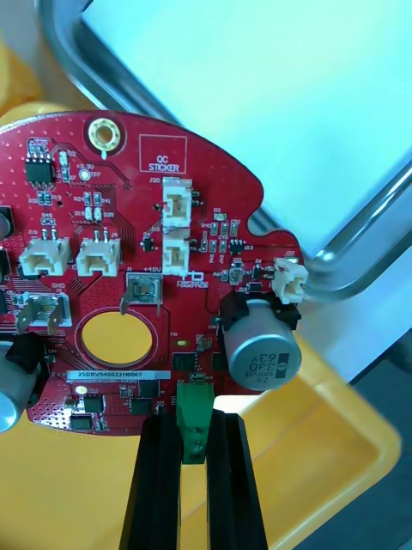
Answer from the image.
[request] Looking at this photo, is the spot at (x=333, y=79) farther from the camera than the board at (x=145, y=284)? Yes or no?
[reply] yes
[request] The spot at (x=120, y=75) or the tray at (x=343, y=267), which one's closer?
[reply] the spot at (x=120, y=75)
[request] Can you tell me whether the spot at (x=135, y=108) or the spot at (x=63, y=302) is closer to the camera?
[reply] the spot at (x=63, y=302)
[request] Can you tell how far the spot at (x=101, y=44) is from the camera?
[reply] around 195 mm
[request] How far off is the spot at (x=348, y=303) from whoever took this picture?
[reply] around 263 mm
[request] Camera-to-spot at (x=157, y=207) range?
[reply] around 80 mm
